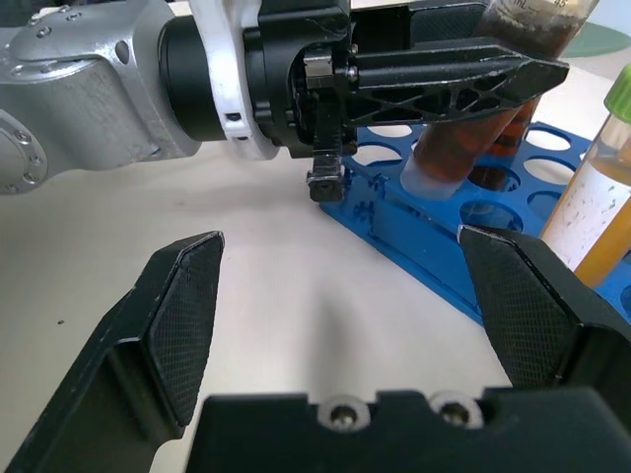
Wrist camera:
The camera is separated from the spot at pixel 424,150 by 7 inches.
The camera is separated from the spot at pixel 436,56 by 5 inches.
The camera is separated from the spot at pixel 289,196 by 10 inches.
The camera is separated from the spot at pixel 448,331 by 7 inches.
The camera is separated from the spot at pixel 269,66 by 5 inches.
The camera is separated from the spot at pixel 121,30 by 5 inches.
